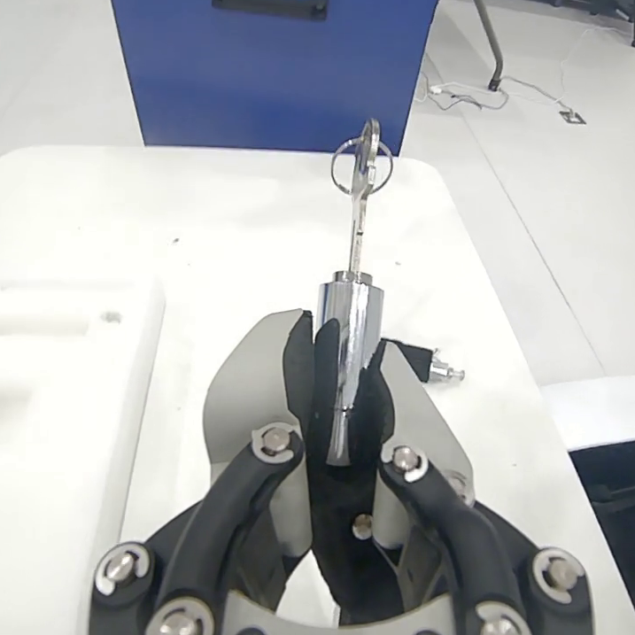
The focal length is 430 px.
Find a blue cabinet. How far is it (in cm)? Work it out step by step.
Position in the image: (268, 27)
Opposite edges: (113, 10), (431, 22)
Size in pixels = sqrt((431 - 113)^2 + (22 - 10)^2) = 318 px
True size ≈ 40.7 cm
Depth = focal length * true size / size in pixels = 430 * 40.7 / 318 = 55.0 cm
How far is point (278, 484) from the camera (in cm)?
8.7
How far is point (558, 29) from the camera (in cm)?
317.3
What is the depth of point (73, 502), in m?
0.268
